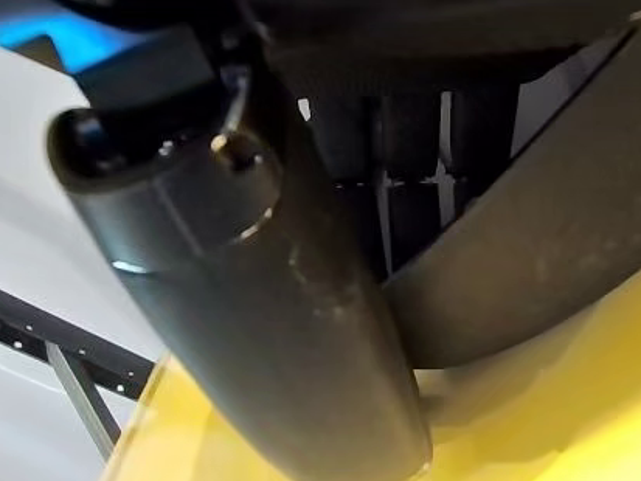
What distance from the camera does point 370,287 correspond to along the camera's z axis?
73 mm

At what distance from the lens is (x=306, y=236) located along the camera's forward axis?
62mm

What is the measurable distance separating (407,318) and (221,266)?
4.3cm

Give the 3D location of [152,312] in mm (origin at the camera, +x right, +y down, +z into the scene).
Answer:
(-22, 10, 65)

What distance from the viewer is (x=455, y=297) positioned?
85 mm

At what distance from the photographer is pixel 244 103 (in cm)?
5.6

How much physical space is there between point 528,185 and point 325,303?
0.131 ft

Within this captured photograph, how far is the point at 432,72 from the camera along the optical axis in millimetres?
65

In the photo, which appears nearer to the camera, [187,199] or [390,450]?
[187,199]

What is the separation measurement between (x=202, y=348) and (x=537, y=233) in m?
0.06

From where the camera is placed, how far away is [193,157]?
0.05m

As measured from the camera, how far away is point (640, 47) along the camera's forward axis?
2.58 inches

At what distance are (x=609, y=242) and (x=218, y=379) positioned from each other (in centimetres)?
7.1

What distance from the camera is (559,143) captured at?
0.07 metres

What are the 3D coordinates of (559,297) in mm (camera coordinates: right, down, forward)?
(46, 11, 86)

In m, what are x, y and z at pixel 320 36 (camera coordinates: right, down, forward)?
(0.000, -0.023, 0.055)

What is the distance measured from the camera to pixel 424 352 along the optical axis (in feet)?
0.30

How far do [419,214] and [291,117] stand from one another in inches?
2.10

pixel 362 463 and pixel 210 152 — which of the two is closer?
pixel 210 152

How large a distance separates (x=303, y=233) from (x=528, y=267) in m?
0.04

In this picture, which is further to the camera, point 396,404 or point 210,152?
point 396,404
